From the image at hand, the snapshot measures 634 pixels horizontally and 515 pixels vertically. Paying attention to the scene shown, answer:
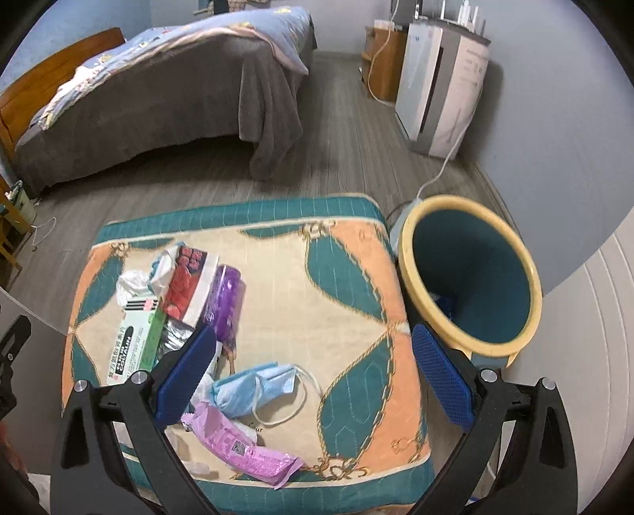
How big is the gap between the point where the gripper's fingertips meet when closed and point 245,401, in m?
0.128

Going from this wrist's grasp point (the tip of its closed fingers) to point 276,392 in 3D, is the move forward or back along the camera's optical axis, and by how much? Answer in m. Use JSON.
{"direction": "forward", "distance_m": 0.076}

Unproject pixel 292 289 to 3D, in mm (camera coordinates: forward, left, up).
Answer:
(287, 25, -36)

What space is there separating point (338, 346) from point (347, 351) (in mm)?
11

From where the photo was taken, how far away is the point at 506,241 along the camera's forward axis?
1.052 feet

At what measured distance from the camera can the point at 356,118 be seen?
105.2cm

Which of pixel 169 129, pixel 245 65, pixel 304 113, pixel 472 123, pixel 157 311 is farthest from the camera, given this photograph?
pixel 304 113

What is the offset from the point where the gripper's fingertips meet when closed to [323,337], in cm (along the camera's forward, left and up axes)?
(12.5, -0.9, -4.8)

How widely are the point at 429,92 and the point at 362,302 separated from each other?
33.39 inches

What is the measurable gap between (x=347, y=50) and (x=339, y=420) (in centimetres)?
327.2

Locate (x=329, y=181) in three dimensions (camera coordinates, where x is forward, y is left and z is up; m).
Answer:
(0.755, -0.052, 0.250)

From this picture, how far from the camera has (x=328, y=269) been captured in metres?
0.299

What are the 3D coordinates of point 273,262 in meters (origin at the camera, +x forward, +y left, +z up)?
(0.307, 0.051, -0.005)

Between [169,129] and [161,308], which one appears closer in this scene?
[161,308]

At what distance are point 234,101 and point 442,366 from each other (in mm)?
744

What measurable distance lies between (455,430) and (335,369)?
39.7cm

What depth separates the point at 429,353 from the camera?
87mm

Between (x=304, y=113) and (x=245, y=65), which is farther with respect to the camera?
(x=304, y=113)

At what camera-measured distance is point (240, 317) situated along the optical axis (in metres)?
0.270

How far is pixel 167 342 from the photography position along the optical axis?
23.9cm

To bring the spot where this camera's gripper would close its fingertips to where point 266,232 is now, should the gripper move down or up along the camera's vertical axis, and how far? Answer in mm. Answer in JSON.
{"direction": "up", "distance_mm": 73}

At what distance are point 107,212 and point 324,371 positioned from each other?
98.1 cm

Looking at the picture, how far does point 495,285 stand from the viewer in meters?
0.358

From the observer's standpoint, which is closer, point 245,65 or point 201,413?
point 201,413

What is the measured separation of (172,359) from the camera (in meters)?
0.072

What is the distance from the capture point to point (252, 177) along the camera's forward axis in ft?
2.476

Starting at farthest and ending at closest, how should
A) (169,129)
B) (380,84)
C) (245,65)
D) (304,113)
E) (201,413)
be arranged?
1. (380,84)
2. (304,113)
3. (169,129)
4. (245,65)
5. (201,413)
